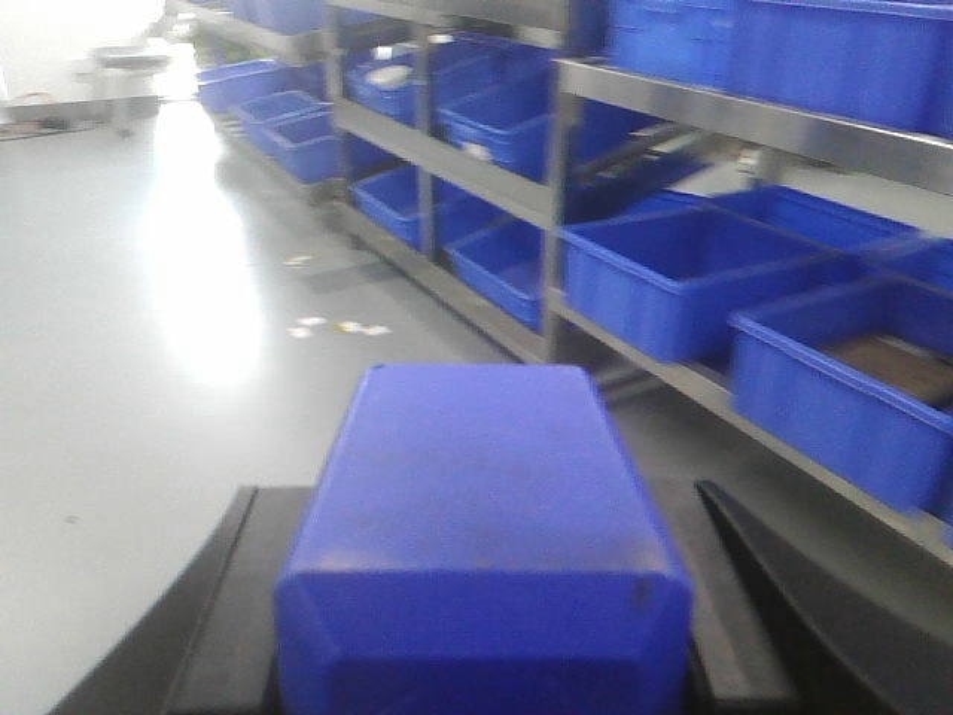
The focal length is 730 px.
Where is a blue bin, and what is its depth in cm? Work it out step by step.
Position in the image: (484, 565)
Edge pixels: (295, 539), (672, 539)
Apparent size = 672 - 295 = 377 px
Real size ≈ 4.2 cm
Distance from the camera = focal length × real size / apparent size = 730 × 4.2 / 377 = 8.1 cm
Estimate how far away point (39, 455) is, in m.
1.82
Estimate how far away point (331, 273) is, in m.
2.77
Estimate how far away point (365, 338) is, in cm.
232.8
